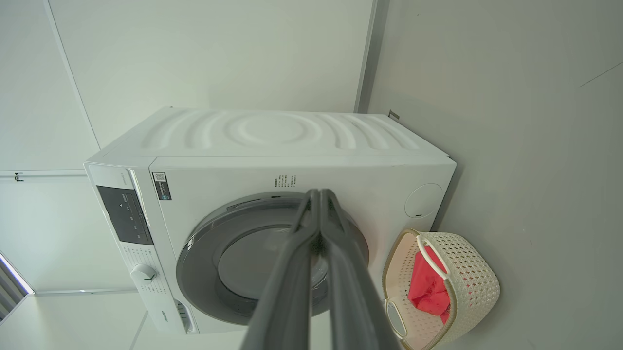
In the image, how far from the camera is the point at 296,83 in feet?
2.855

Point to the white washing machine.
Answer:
[273,136]

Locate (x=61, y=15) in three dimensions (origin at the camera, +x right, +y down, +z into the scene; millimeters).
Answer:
(-738, -474, 674)

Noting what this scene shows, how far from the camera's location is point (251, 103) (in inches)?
34.82

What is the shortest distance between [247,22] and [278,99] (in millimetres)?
259

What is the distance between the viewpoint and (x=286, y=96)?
0.886 m

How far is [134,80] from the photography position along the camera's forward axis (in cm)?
78.6

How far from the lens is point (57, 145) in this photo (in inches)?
33.11

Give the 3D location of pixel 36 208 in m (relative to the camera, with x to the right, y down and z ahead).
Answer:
(-1.092, 0.143, 0.917)

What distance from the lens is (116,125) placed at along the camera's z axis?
0.833 metres

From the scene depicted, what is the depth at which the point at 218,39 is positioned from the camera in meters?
0.767

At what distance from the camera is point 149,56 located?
76.1cm

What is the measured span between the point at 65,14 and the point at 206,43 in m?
0.413

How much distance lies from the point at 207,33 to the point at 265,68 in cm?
20.6

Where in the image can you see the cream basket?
(472, 277)

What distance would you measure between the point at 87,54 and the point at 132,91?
159 millimetres
